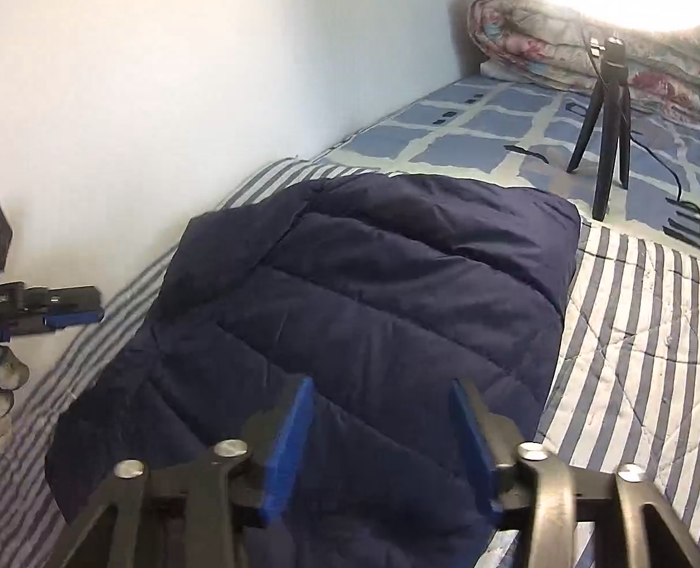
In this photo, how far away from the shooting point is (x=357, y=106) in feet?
1.82

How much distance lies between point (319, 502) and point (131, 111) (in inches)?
15.38

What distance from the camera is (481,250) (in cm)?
21.6

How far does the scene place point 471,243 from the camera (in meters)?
0.22

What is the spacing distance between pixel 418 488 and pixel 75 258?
39.0 centimetres

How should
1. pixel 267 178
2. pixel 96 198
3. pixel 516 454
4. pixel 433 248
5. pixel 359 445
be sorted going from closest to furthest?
pixel 516 454 < pixel 359 445 < pixel 433 248 < pixel 96 198 < pixel 267 178

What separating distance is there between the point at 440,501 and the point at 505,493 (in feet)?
0.35

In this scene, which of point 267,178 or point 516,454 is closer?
point 516,454

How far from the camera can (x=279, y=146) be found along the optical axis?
1.552 ft

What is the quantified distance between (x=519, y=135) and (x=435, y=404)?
0.44m

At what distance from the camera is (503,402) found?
0.576 feet

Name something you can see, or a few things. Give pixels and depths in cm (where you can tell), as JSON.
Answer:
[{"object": "small black tripod", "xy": [608, 131], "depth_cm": 26.3}, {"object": "dark navy quilted jacket", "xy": [374, 304]}, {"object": "floral rolled quilt", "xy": [558, 50], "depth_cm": 62.4}, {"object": "striped bed cover", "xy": [657, 350], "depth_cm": 19.6}]

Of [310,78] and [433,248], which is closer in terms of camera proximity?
[433,248]

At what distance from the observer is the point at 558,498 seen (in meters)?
0.05

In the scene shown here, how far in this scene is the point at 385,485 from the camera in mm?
158

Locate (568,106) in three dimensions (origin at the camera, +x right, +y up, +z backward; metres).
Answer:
(0.395, 0.330, -0.506)

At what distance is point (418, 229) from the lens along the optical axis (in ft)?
0.75

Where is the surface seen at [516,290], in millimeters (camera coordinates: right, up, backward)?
(104, -4, -207)
